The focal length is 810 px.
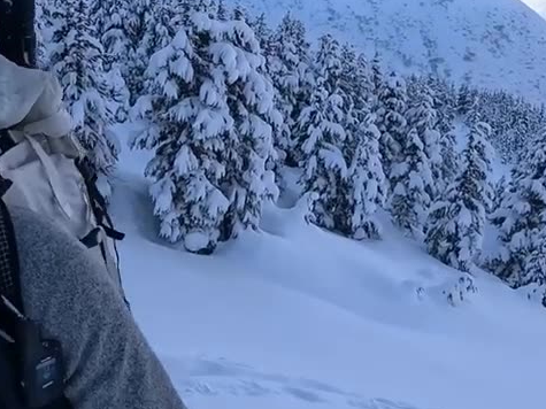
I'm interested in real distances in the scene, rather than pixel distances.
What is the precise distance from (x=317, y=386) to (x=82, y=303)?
857cm

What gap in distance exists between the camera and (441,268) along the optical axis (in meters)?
35.0

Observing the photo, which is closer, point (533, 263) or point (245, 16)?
point (245, 16)

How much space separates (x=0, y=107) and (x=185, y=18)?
80.2ft

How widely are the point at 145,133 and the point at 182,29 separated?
365cm

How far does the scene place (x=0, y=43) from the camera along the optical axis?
7.43 feet

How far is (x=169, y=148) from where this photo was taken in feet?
83.7

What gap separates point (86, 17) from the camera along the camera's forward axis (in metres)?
27.4

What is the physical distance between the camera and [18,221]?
1676 millimetres

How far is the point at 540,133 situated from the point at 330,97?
9568 mm

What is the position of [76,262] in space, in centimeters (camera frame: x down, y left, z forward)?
(12, 41, 165)

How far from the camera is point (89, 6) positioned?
3309 centimetres

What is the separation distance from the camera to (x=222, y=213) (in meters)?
25.1

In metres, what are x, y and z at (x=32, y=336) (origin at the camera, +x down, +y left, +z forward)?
(0.25, 0.47, 1.50)

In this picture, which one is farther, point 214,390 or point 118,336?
point 214,390

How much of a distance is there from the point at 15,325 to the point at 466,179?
132ft

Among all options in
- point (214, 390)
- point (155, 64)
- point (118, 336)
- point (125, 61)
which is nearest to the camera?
point (118, 336)

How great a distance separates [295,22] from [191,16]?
3520 centimetres

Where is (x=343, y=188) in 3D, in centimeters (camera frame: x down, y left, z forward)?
(-68, -308, 3856)

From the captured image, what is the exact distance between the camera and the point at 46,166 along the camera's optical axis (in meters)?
2.01

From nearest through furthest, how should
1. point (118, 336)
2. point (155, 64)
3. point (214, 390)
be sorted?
point (118, 336)
point (214, 390)
point (155, 64)

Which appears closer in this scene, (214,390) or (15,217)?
(15,217)

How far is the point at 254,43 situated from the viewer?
26052mm
